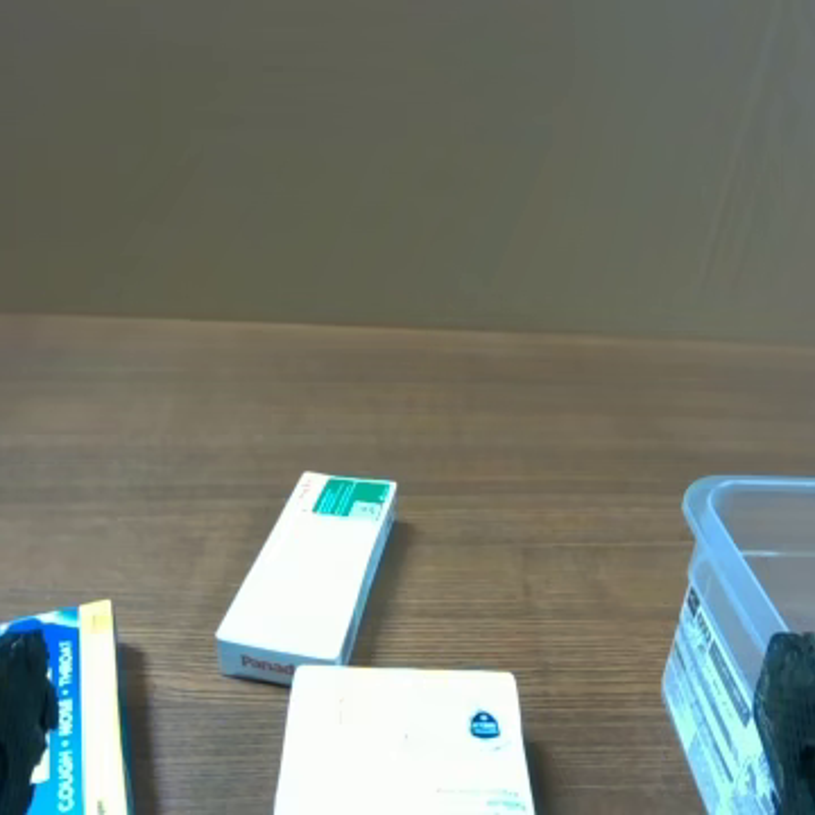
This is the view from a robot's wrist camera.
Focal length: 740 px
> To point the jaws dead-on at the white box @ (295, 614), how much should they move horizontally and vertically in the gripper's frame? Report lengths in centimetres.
left: 4.6 / down: 13.5
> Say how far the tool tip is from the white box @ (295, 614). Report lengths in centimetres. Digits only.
21.6
